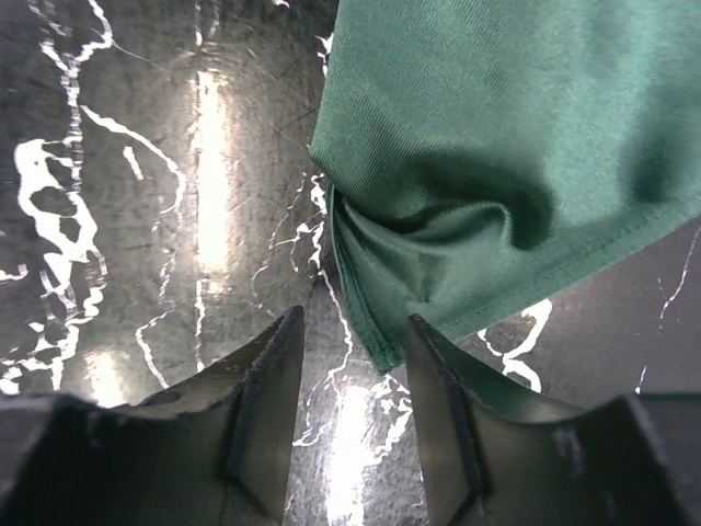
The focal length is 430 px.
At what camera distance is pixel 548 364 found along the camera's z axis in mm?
168

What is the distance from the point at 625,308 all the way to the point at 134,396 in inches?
8.01

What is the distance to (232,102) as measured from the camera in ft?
0.440

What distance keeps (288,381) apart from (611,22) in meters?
0.133

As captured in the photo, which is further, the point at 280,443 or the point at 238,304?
the point at 238,304

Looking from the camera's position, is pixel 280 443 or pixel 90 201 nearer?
pixel 280 443

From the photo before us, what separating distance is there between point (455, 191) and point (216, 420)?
0.322 ft

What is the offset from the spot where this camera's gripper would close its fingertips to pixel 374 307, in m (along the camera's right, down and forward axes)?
(0.009, -0.005, 0.006)

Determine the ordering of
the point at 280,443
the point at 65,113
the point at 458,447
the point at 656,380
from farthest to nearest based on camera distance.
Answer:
the point at 656,380
the point at 65,113
the point at 280,443
the point at 458,447

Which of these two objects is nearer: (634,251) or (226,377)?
(226,377)

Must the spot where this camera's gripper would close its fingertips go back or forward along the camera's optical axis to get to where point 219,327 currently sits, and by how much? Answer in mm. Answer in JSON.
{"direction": "forward", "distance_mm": 20}

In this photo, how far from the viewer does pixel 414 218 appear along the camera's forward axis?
13.7cm

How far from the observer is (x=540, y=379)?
0.171 metres

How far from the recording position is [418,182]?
0.418 ft

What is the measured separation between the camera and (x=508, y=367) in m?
0.170

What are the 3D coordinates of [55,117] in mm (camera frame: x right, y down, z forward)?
(-98, -49, 139)

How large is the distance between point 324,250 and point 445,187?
1.89 inches

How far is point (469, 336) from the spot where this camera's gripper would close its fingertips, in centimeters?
4.9

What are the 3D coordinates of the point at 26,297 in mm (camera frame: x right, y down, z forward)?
(-130, 12, 169)

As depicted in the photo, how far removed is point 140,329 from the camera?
6.77 inches

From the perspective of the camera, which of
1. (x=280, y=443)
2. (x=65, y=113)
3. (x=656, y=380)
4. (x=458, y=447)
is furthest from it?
(x=656, y=380)

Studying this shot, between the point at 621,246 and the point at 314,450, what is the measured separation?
0.150 metres

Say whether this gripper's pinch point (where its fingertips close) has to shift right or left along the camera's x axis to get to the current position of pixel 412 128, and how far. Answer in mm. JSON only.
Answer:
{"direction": "right", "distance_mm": 18}

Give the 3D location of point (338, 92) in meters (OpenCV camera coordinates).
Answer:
(-0.004, -0.048, 0.117)

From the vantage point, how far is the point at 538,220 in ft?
0.458

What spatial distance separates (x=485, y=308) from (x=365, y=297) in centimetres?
4.5

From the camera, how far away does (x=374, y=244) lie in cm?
14.2
